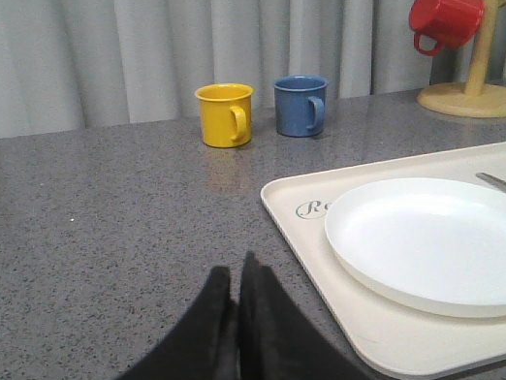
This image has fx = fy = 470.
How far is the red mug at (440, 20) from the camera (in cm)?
65.2
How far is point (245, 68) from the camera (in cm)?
74.8
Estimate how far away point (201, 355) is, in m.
0.08
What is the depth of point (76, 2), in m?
0.66
